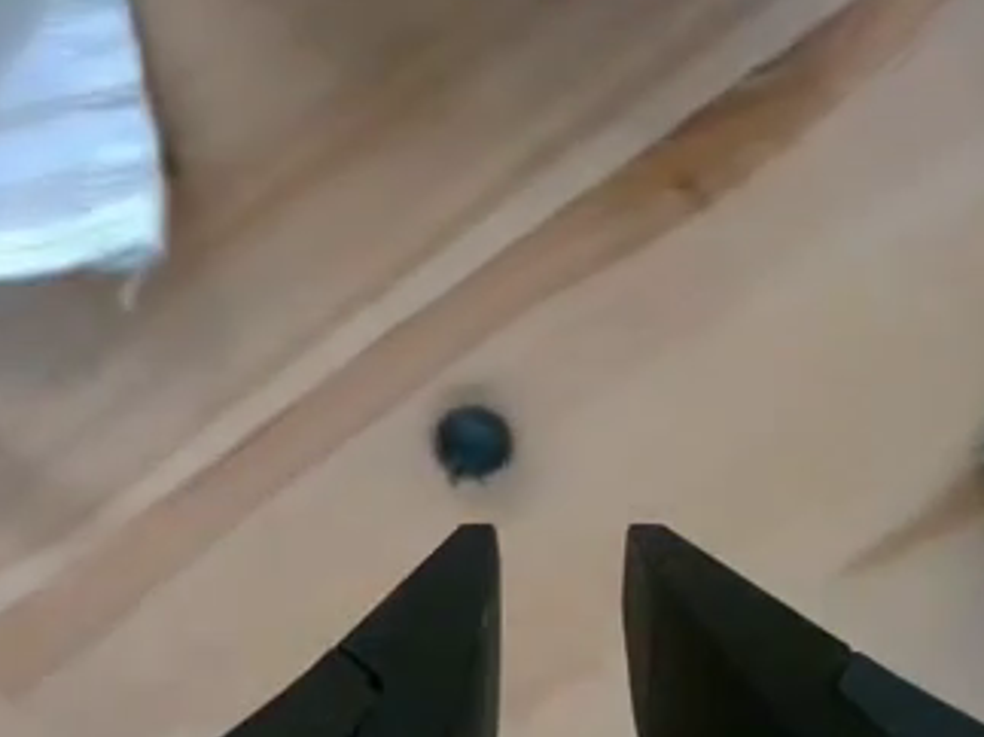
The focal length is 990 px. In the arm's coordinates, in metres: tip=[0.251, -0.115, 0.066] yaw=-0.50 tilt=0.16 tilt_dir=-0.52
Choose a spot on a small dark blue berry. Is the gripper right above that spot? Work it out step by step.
Small dark blue berry: pixel (470, 430)
Spot straight below the gripper: (473, 358)
Gap right in the picture ~ -0.001 m
Gap up in the picture ~ -0.012 m
Picture right, in the arm's axes = (cos(yaw), sin(yaw)) = (cos(-0.50), sin(-0.50)) = (0.878, -0.479)
Picture up, in the arm's axes = (-sin(yaw), cos(yaw)) = (0.479, 0.878)
Move = gap right * picture right + gap up * picture up = -0.001 * (0.878, -0.479) + (-0.012) * (0.479, 0.878) = (-0.007, -0.010) m
New position = tip + move = (0.251, -0.115) + (-0.007, -0.010) = (0.244, -0.125) m
Length of the move = sqrt((-0.007)**2 + (-0.010)**2) = 0.012 m
Lined up (within 0.02 m)? 0.012 < 0.02, so yes
